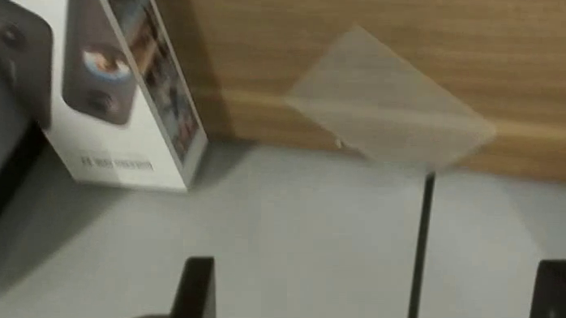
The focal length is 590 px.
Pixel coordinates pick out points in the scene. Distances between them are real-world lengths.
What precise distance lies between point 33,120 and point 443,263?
1.180 ft

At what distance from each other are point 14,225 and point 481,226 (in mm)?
387

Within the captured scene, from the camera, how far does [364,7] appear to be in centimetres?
39.2

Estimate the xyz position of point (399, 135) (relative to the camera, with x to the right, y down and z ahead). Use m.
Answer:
(0.090, -0.018, 0.467)

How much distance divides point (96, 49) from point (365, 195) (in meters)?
0.24

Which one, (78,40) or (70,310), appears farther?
(70,310)

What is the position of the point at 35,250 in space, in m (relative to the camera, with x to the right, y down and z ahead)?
(-0.206, 0.076, 0.483)

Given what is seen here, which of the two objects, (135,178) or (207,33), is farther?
(135,178)

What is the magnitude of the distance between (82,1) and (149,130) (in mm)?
109

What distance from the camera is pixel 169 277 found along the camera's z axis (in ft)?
1.51

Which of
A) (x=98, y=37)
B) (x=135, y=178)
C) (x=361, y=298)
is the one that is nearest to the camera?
(x=98, y=37)

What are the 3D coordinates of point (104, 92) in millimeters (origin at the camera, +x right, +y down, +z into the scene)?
(-129, -48, 427)

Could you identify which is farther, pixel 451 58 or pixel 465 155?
pixel 465 155

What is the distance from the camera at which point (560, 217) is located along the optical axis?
1.534ft

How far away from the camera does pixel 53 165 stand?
541 mm

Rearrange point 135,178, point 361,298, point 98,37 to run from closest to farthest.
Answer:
point 98,37
point 361,298
point 135,178

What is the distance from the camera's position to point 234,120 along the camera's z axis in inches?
19.72

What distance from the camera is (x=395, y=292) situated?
0.44 m

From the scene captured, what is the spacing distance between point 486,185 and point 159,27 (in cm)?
28.6

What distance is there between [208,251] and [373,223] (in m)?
0.14

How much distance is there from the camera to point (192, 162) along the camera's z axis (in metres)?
0.50

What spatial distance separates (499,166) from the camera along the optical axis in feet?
1.53

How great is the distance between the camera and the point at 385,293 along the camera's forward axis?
17.30 inches
